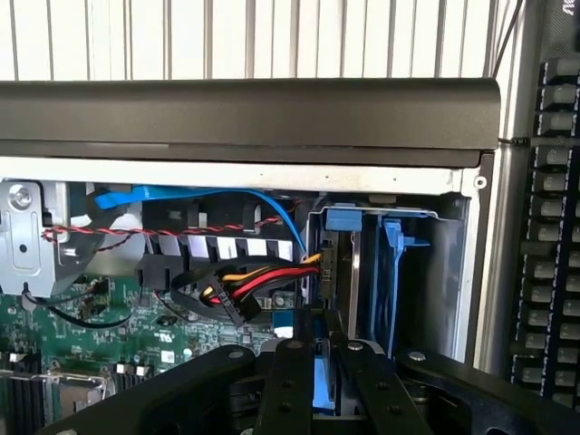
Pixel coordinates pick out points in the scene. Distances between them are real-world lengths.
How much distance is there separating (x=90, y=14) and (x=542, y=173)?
0.424m

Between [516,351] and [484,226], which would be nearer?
[484,226]

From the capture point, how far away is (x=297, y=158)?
0.153 metres

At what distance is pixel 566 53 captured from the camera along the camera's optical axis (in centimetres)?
26.2

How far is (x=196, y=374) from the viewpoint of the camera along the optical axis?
0.295 feet

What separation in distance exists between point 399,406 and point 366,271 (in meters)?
0.131

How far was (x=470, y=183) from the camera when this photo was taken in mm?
143

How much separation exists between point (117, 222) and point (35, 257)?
0.236 ft

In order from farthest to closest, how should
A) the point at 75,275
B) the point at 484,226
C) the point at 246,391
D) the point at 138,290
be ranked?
the point at 138,290, the point at 75,275, the point at 484,226, the point at 246,391

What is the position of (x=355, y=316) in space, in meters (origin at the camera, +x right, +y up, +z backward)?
(0.034, -0.049, -0.182)

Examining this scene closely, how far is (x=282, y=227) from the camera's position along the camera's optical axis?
0.747 ft

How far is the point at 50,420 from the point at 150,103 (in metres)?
0.391

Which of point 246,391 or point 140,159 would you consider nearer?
point 246,391

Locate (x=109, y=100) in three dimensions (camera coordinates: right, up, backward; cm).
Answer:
(-8.3, 5.6, -16.2)

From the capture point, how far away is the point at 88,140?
0.542 ft

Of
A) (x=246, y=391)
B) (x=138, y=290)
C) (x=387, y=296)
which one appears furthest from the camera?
(x=138, y=290)

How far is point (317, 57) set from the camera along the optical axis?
319 mm

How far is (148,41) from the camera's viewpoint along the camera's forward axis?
337mm

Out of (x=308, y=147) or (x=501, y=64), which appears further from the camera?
(x=501, y=64)

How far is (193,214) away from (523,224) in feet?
0.846

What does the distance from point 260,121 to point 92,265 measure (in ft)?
0.956

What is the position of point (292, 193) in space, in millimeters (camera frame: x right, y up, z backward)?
(1, 14, -180)

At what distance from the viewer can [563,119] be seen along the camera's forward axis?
256 mm
